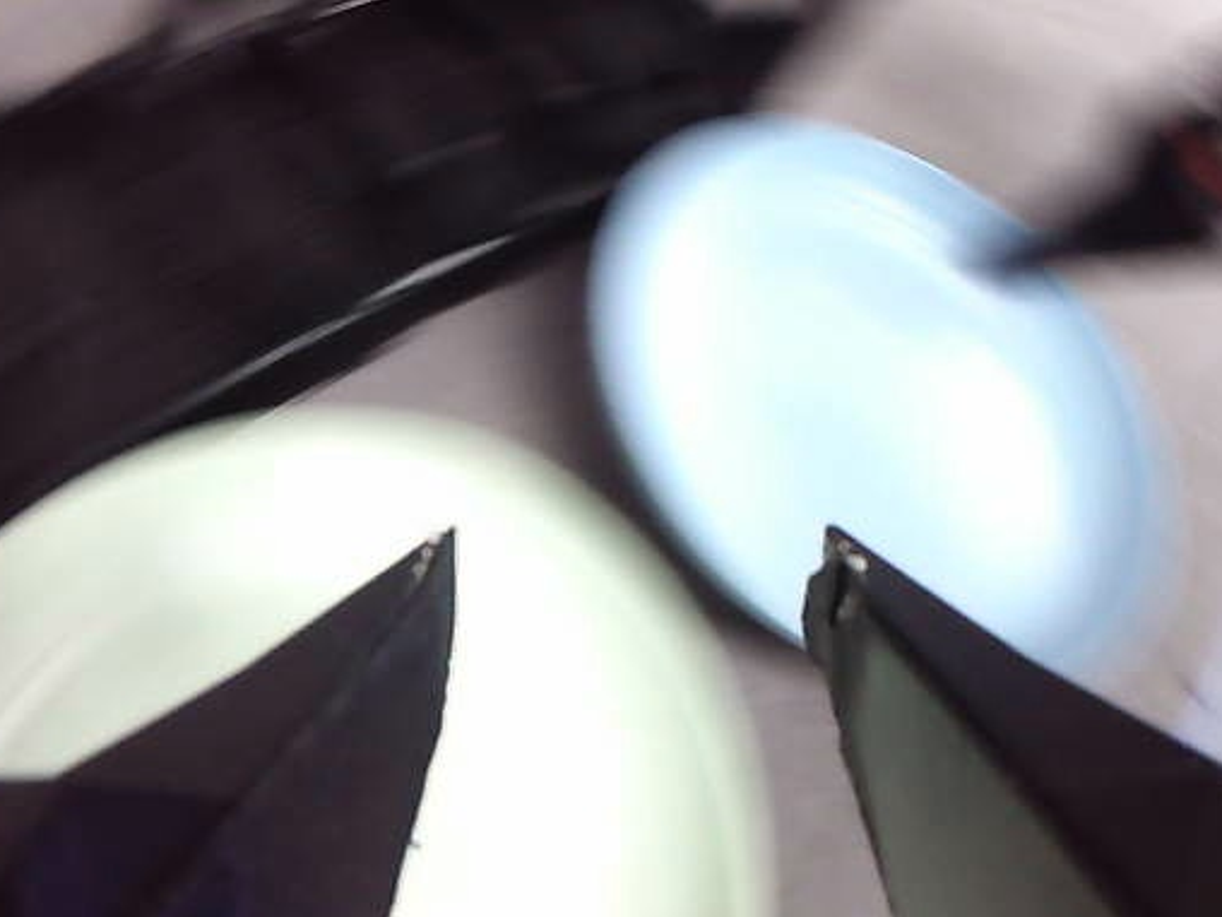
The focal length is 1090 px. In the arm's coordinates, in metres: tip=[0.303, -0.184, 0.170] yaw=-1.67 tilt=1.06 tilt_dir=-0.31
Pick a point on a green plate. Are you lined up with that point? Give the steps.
Green plate: pixel (537, 694)
Where the gripper would land if lowered straight down: (395, 873)
Error right in the picture: about 0.032 m
Error up in the picture: about 0.045 m
Picture right, in the arm's axes = (cos(yaw), sin(yaw)) = (cos(-1.67), sin(-1.67)) = (-0.099, -0.995)
Picture up, in the arm's axes = (-sin(yaw), cos(yaw)) = (0.995, -0.099)
Move = error right * picture right + error up * picture up = 0.032 * (-0.099, -0.995) + 0.045 * (0.995, -0.099) = (0.042, -0.036) m
Goal = tip + move = (0.303, -0.184) + (0.042, -0.036) = (0.345, -0.220) m
Length of the move = sqrt(0.042^2 + (-0.036)^2) = 0.055 m
Lined up (within 0.02 m)? 0.055 >= 0.02, so no
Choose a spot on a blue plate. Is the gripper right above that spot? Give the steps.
Blue plate: pixel (874, 381)
Where the gripper would land if lowered straight down: (395, 873)
Error right in the picture: about 0.150 m
Error up in the picture: about 0.174 m
Picture right, in the arm's axes = (cos(yaw), sin(yaw)) = (cos(-1.67), sin(-1.67)) = (-0.099, -0.995)
Picture up, in the arm's axes = (-sin(yaw), cos(yaw)) = (0.995, -0.099)
Move = error right * picture right + error up * picture up = 0.150 * (-0.099, -0.995) + 0.174 * (0.995, -0.099) = (0.158, -0.166) m
Goal = tip + move = (0.303, -0.184) + (0.158, -0.166) = (0.461, -0.350) m
Length of the move = sqrt(0.158^2 + (-0.166)^2) = 0.229 m
Lined up (within 0.02 m)? 0.229 >= 0.02, so no
